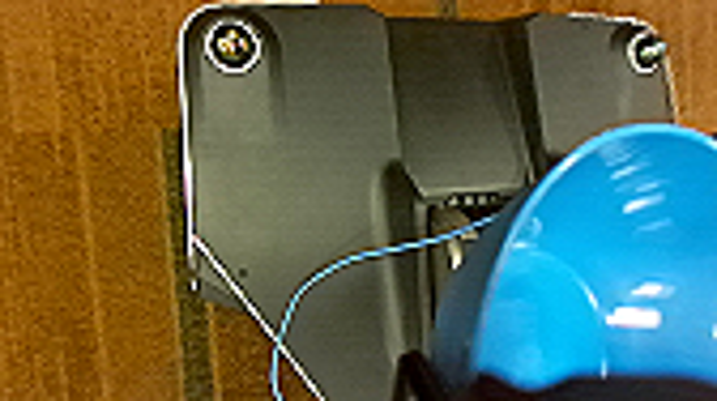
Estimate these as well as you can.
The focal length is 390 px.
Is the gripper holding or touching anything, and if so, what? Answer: Possibly the blue bowl; contact isn't clear
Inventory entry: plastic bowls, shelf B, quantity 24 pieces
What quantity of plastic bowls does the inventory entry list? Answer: 24 pieces
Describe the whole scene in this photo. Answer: A shiny blue bowl sits at the lower right, partly hidden by something black along the bottom edge. Behind it is a dark grey, moulded panel with round fittings at its upper corners, and a thin blue cord and a pale straight line cross over it. The surface around the panel is orange-brown with faint lines running down it.
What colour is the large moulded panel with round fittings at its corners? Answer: Dark grey
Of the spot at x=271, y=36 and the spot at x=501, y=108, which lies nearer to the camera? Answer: The spot at x=271, y=36 is closer.
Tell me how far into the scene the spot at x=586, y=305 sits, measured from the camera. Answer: The depth is 18.0 centimetres.
